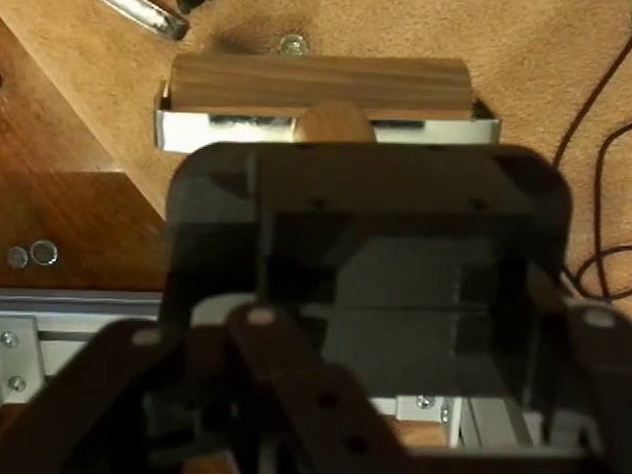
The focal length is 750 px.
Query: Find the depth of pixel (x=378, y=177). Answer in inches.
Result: Roughly 6.7 in from the viewpoint.
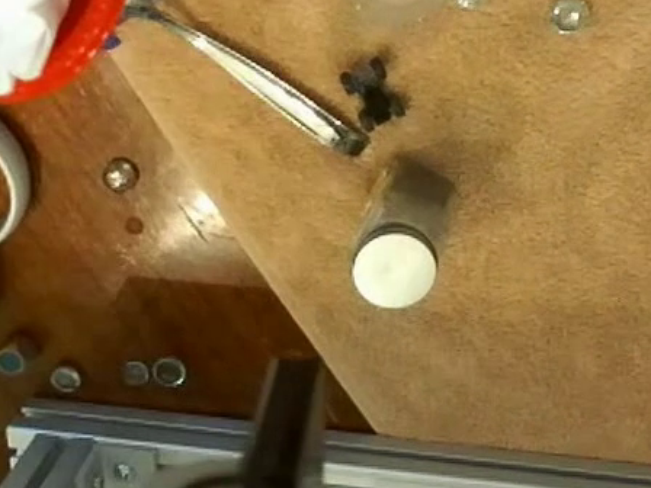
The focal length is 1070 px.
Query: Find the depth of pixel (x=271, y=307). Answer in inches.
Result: Roughly 26.7 in from the viewpoint.
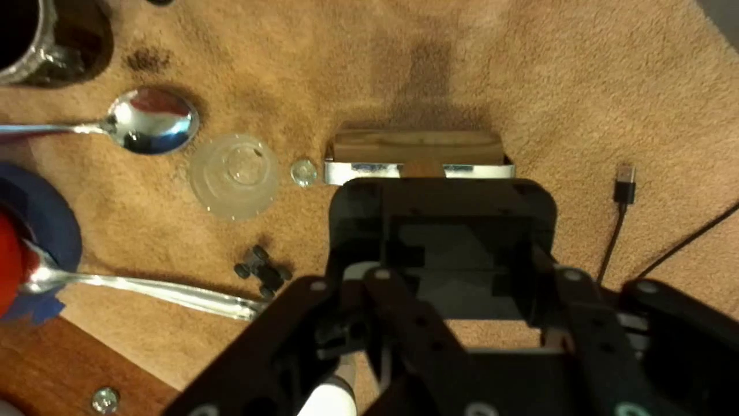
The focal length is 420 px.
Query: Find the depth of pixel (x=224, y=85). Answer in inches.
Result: Roughly 11.5 in from the viewpoint.
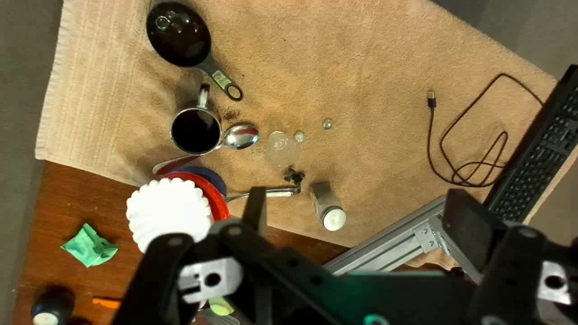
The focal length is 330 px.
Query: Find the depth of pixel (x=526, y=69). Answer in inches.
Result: Roughly 25.0 in from the viewpoint.
